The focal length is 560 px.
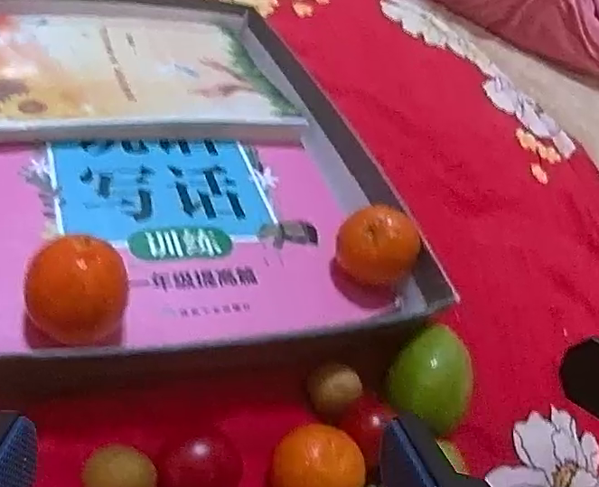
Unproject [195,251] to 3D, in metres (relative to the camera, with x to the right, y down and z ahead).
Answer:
(-0.049, 0.004, 0.261)

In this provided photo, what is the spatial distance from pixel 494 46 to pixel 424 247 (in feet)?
1.831

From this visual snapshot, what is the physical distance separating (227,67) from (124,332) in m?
0.231

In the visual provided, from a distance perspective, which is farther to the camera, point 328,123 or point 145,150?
point 328,123

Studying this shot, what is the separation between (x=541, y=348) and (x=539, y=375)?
0.075ft

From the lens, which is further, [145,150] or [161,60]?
[161,60]

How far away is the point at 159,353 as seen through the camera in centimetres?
18.6

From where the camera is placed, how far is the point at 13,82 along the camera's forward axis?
0.283 metres

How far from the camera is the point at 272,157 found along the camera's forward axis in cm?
33.6

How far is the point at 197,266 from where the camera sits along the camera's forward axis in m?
0.254

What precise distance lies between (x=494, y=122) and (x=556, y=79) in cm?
35.4

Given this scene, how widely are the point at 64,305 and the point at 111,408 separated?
4.5 centimetres

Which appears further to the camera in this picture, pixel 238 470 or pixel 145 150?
pixel 145 150

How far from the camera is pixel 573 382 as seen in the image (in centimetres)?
13.2

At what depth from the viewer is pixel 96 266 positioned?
0.618 feet

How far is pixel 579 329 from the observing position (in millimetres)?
346

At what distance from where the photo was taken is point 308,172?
342 millimetres

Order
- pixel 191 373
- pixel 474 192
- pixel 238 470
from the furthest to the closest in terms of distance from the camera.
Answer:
1. pixel 474 192
2. pixel 191 373
3. pixel 238 470

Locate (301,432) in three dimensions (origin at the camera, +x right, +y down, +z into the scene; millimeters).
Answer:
(2, 72, 207)

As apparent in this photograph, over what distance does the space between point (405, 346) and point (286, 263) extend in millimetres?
72

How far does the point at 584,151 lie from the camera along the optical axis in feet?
1.655

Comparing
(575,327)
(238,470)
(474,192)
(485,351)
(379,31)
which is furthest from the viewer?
(379,31)

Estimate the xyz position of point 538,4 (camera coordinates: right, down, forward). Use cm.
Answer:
(36.6, -35.3, 72.7)
